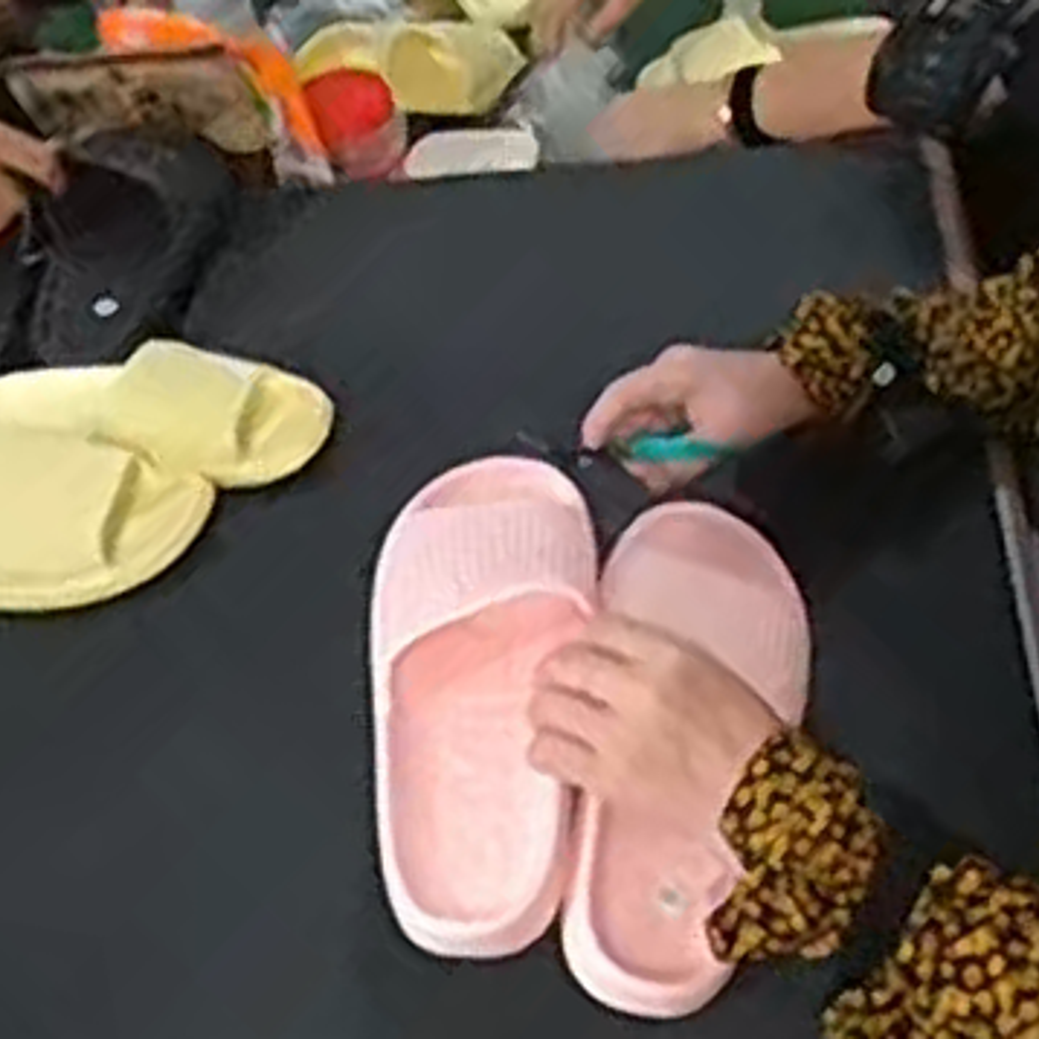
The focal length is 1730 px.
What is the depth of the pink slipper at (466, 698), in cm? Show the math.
Edges: (496, 457), (447, 957)
Actual span parallel to the image plane ~ 23.8 cm
Span in the image = sqrt((496 - 447)**2 + (957 - 457)**2) = 502 px
Distance from the camera = focal length * actual span / span in the image = 1730 * 23.8 / 502 = 82.0 cm
